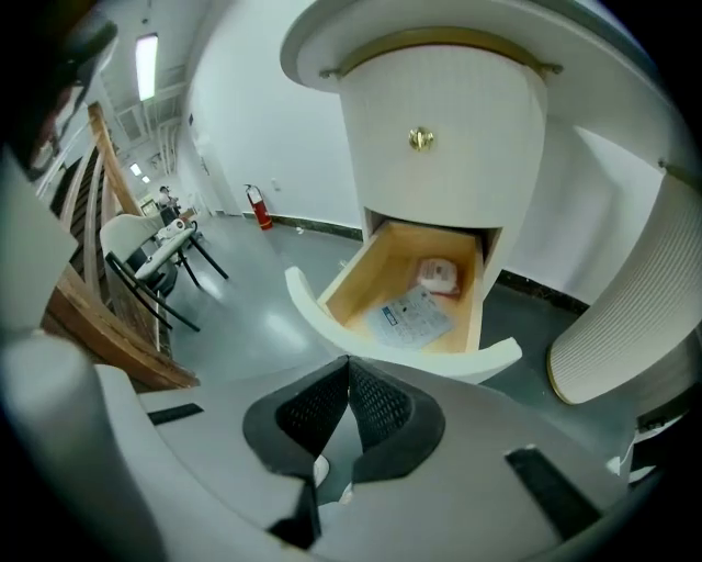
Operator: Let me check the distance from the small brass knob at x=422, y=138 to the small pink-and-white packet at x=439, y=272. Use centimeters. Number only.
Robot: 27.0
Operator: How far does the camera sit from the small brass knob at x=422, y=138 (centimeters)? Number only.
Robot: 14.8
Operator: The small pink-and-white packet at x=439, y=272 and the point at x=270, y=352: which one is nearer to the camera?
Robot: small pink-and-white packet at x=439, y=272
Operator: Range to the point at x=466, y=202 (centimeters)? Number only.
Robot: 17.6
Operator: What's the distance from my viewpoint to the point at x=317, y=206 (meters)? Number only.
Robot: 1.114
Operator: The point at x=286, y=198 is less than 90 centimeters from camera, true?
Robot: No
